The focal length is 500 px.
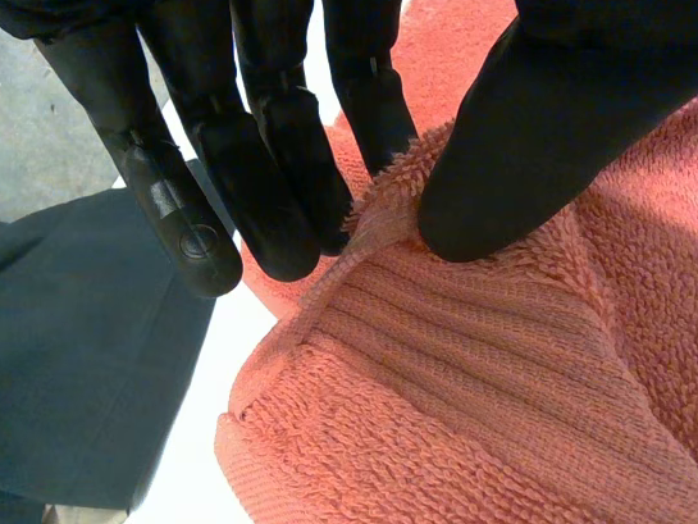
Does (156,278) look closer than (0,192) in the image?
Yes

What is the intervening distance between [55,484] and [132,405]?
2.13 inches

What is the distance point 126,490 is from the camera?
0.270 metres

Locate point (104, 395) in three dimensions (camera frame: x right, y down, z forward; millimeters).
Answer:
(-135, 74, 271)

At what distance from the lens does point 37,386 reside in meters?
0.259

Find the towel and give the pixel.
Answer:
[506, 419]

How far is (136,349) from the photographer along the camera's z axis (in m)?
0.285

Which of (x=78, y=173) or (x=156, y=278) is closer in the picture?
(x=156, y=278)

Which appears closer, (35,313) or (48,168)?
(35,313)

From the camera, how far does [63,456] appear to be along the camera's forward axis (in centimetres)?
25.9

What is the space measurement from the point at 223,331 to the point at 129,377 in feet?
0.190

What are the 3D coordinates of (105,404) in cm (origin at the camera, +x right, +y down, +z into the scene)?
(-13.4, 7.9, 27.1)

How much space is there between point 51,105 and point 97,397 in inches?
17.73

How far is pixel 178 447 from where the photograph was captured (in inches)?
10.88

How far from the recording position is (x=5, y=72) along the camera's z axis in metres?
0.546

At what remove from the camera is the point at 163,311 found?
0.298 meters

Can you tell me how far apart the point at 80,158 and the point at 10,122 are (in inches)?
3.06

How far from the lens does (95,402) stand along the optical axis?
10.58 inches
